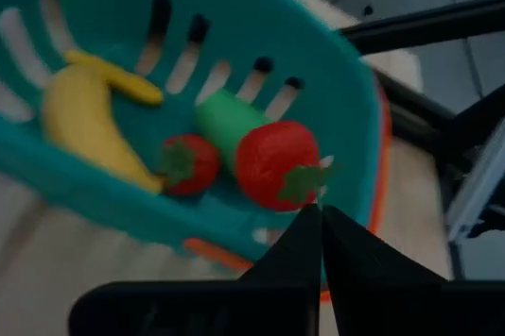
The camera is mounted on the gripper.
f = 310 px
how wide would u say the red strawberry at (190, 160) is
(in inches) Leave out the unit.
1.4
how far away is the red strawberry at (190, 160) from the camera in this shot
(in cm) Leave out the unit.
18.3
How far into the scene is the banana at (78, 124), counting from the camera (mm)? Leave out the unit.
172
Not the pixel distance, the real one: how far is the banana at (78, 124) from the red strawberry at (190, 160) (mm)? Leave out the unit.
64
